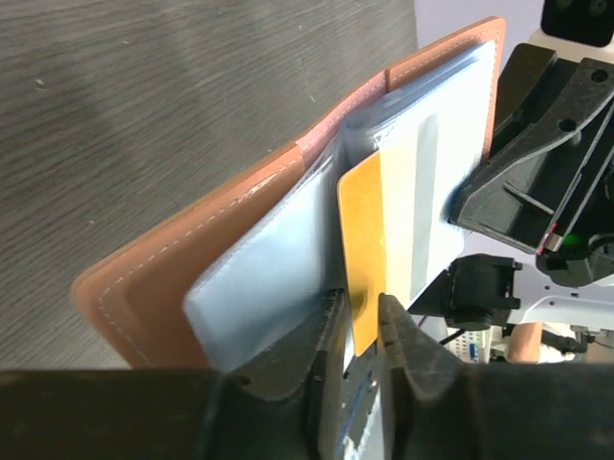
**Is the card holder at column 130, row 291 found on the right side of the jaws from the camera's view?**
No.

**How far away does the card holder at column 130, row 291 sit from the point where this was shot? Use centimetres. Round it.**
About 8 centimetres.

